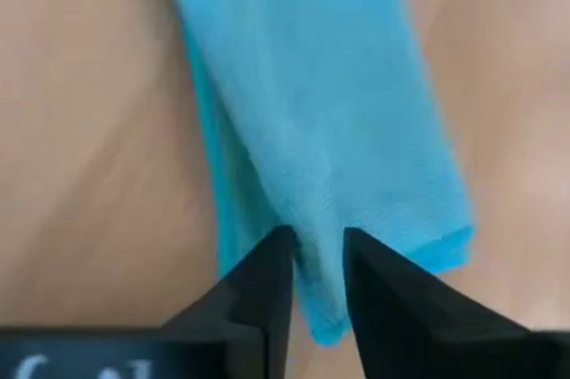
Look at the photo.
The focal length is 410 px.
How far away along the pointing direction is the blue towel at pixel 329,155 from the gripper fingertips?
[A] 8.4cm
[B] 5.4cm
[B] 5.4cm
